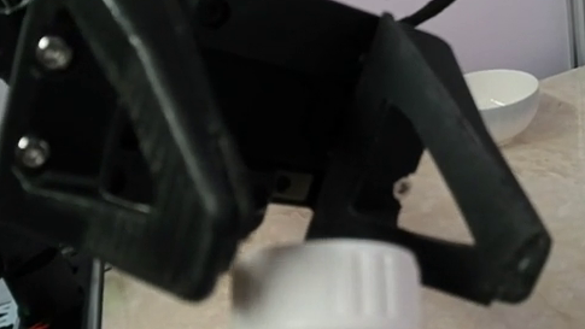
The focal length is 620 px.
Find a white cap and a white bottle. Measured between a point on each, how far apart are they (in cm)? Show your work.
White cap: at (341, 286), depth ~ 8.0 cm
White bottle: at (328, 310), depth ~ 7.8 cm
Gap across the image ~ 0.3 cm
Depth gap = 8.0 - 7.8 = 0.2 cm
Total distance = sqrt(gap across the image**2 + depth gap**2) = sqrt(0.3**2 + 0.2**2) = 0.4 cm
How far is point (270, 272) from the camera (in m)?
0.08
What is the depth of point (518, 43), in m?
0.89
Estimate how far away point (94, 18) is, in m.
0.10
